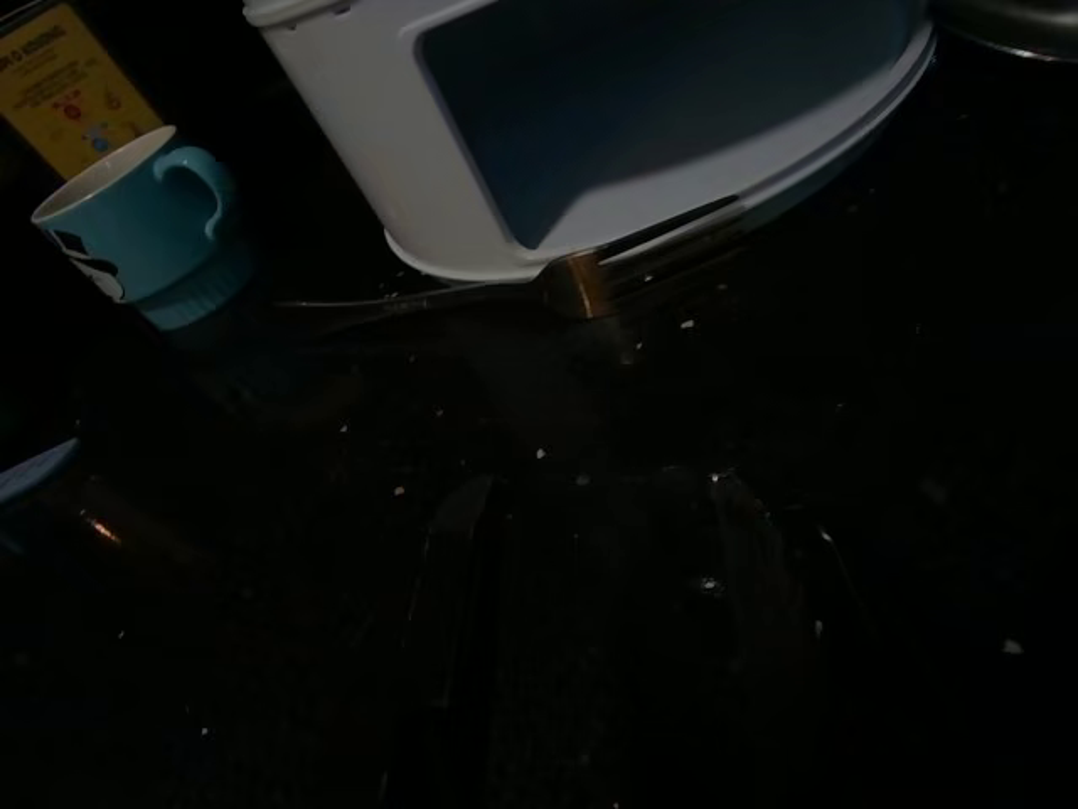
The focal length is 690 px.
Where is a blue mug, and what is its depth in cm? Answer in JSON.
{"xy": [144, 221], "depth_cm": 32.7}
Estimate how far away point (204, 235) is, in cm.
34.6
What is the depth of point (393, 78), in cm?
20.0
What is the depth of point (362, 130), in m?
0.224
